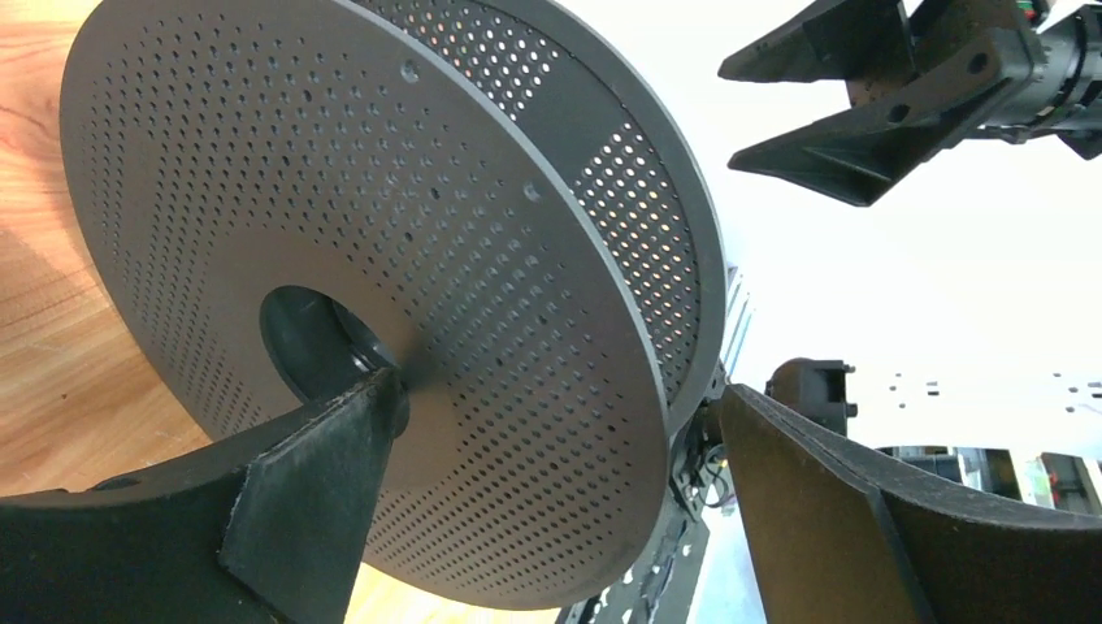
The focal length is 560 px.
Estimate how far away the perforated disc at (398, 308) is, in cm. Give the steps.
Actual span ~ 17.4 cm
Opposite edges: (79, 35), (651, 525)
Apparent span = sqrt((651 - 79)**2 + (525 - 35)**2) = 753 px
Distance = focal length * actual span / apparent span = 560 * 17.4 / 753 = 12.9 cm
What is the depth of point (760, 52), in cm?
30.6
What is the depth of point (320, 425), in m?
0.103
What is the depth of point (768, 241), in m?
0.791
